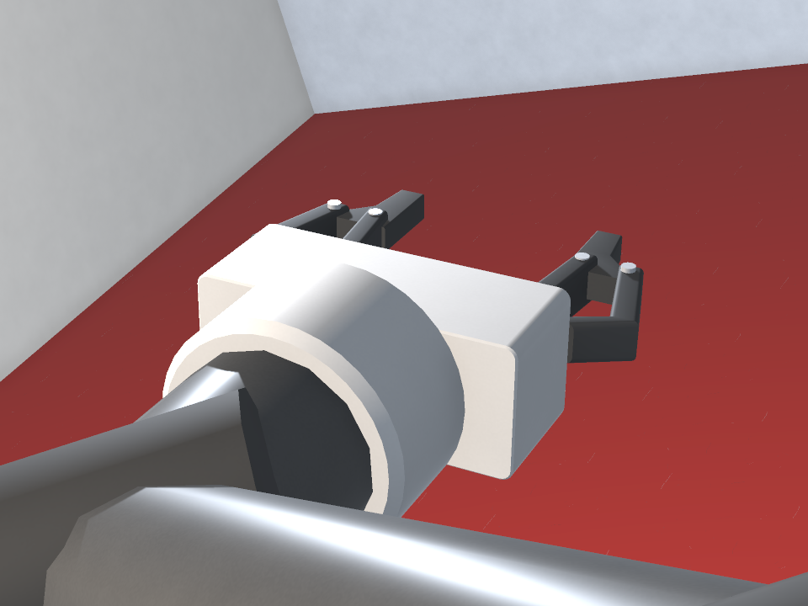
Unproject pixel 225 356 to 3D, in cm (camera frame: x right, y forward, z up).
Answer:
(-4.5, 44.8, -1.4)

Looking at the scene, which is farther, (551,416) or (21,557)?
(551,416)

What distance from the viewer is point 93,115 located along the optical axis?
11.402 feet

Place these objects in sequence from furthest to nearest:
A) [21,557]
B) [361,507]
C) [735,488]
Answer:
1. [735,488]
2. [361,507]
3. [21,557]

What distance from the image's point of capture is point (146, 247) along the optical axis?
3.601 m

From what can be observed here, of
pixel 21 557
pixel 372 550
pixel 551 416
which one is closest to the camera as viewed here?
pixel 372 550

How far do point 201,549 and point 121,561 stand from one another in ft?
0.093

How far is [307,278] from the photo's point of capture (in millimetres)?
466

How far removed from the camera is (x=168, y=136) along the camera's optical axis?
367.1 centimetres

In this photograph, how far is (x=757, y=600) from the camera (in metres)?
0.204

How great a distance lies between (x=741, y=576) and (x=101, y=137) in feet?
6.062

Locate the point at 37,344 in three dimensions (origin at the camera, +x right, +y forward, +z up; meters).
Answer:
(-0.689, 3.323, -0.078)

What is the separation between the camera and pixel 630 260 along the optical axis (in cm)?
293.1

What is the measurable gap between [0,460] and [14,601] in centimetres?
264.5

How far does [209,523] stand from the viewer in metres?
0.333

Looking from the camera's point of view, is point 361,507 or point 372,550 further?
point 361,507

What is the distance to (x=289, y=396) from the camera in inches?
16.97

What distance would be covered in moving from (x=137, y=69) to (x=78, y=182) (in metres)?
0.302

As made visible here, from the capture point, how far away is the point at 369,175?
143.83 inches

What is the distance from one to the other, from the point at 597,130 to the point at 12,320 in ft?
3.920

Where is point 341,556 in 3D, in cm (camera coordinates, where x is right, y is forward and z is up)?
(-1.0, 29.1, -4.2)

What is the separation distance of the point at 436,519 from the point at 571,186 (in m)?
1.075

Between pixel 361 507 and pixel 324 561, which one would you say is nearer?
pixel 324 561
